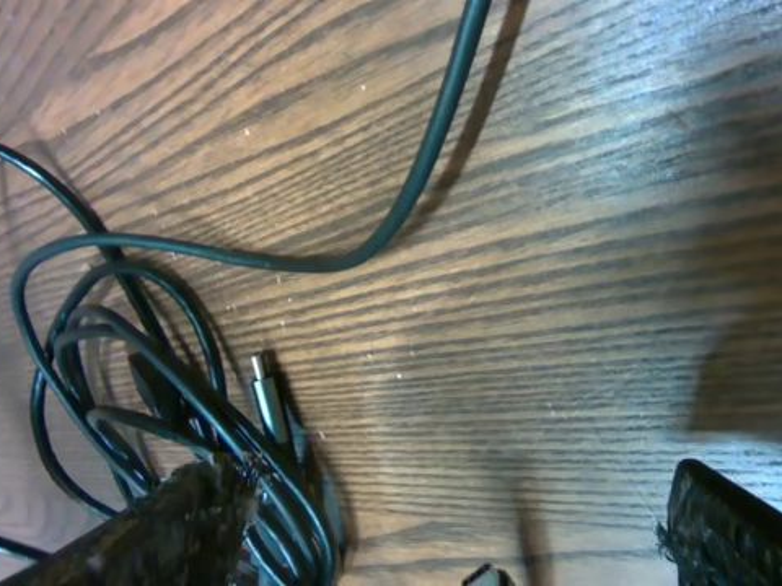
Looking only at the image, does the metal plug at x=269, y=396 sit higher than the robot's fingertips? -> yes
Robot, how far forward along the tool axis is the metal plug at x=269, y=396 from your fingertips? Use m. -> approximately 0.062 metres
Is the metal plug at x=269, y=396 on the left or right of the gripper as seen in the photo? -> left
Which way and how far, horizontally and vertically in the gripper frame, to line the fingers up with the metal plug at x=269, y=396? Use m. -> 0.061 metres to the left, 0.026 metres down
